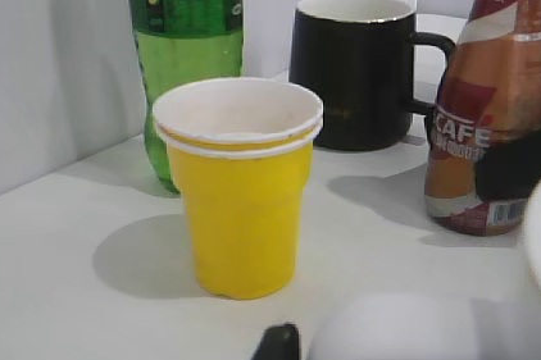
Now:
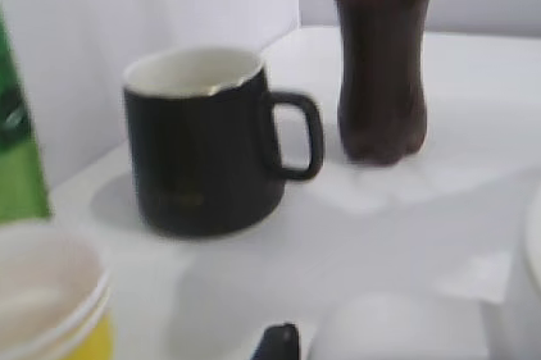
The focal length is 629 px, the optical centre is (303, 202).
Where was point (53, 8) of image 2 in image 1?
out of view
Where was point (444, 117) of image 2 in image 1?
out of view
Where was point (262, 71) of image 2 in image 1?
[413, 14]
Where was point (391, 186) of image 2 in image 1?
hidden
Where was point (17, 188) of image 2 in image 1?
[227, 66]
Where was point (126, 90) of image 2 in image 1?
[299, 13]
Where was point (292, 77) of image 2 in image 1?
hidden
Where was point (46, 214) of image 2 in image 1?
hidden
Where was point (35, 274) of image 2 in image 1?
[251, 117]
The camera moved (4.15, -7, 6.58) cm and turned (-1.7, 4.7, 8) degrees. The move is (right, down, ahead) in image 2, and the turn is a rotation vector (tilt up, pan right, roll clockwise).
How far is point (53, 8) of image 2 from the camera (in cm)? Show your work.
Match in image 1: out of view, so can't triangulate
Depth by eye ~ 40.4 cm
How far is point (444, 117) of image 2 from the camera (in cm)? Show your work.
Match in image 1: out of view, so can't triangulate
Depth by eye ~ 48.6 cm
